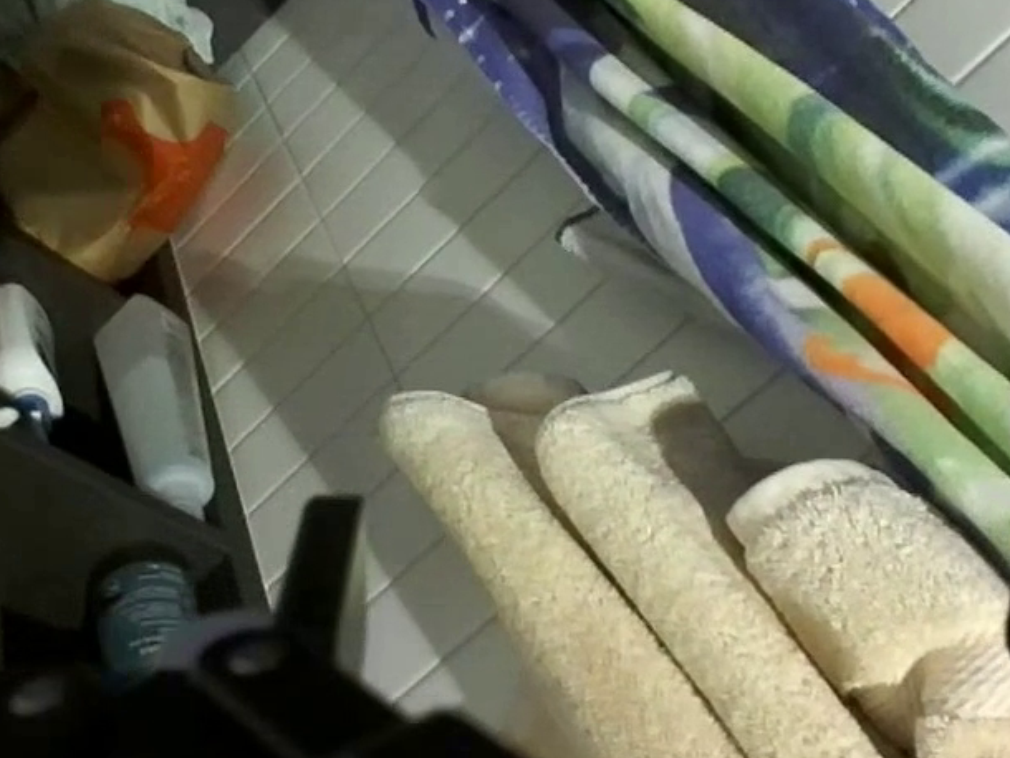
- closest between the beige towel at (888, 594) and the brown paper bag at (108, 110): The beige towel.
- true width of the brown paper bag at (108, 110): 19 centimetres.
